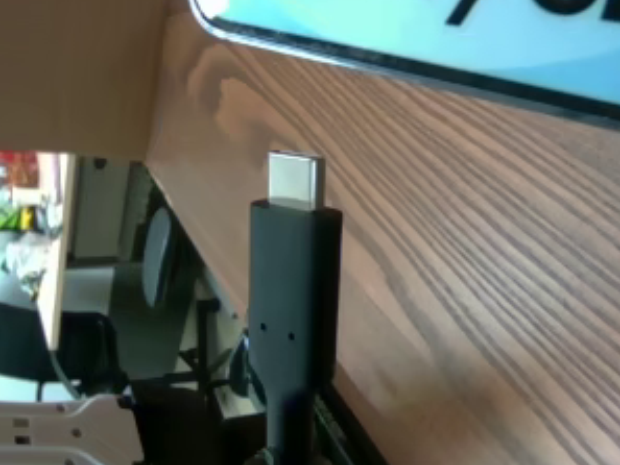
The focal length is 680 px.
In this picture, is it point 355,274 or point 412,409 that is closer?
point 412,409

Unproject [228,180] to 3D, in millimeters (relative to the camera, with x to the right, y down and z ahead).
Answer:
(-80, -51, 662)

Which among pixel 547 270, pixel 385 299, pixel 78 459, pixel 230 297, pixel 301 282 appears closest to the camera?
pixel 301 282

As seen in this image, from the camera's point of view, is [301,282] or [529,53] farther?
[301,282]

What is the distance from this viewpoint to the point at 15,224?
2.231 meters

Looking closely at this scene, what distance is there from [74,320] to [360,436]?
211.3cm

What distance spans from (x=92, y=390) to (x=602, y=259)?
239.0 centimetres

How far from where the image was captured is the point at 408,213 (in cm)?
41.7

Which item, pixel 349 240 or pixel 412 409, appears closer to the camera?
pixel 412 409

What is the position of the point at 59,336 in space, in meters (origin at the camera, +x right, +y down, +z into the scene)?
(-0.870, 0.362, 2.320)

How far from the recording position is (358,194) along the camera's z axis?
18.33 inches

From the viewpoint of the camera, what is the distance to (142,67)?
84.4 centimetres

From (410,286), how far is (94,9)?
1.858 ft

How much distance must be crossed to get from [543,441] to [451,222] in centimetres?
12.5

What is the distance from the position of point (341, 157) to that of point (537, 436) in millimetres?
232

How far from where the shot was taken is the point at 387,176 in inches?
17.08

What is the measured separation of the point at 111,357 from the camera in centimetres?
241.5

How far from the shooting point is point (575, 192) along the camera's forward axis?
0.311 metres

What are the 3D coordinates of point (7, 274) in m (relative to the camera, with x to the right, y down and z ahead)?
(-1.143, 0.157, 2.516)

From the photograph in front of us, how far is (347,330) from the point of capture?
479mm

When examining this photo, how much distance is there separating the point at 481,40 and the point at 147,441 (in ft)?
1.189

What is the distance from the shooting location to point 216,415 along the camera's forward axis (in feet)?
1.415

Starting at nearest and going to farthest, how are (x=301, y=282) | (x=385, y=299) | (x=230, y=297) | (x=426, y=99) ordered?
(x=301, y=282)
(x=426, y=99)
(x=385, y=299)
(x=230, y=297)
